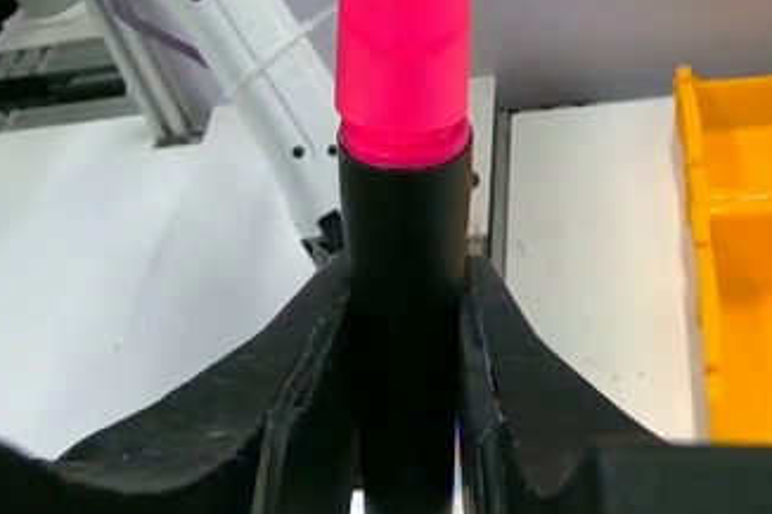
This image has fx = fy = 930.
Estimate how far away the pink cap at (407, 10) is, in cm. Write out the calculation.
Actual span ≈ 1.5 cm
Endpoints: (340, 9), (471, 11)
Span in the image = √((471 - 340)² + (11 - 9)²) = 131 px
Distance = focal length × actual span / span in the image = 930 × 1.5 / 131 = 10.6 cm
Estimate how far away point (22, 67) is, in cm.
103.0
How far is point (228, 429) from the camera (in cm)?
7.9
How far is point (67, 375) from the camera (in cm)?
67.7
